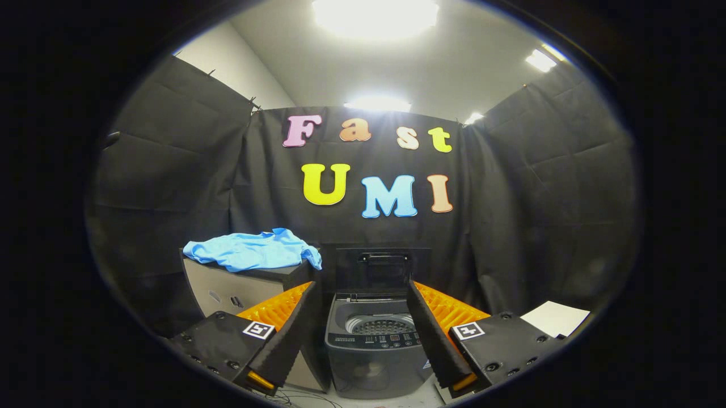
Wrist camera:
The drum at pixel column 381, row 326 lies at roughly 52 cm from the camera.
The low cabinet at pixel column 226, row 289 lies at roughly 32 cm from the camera.
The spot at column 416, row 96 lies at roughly 240 cm from the camera.
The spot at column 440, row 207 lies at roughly 121 cm from the camera.
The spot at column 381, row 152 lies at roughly 123 cm from the camera.
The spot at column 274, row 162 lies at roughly 107 cm from the camera.
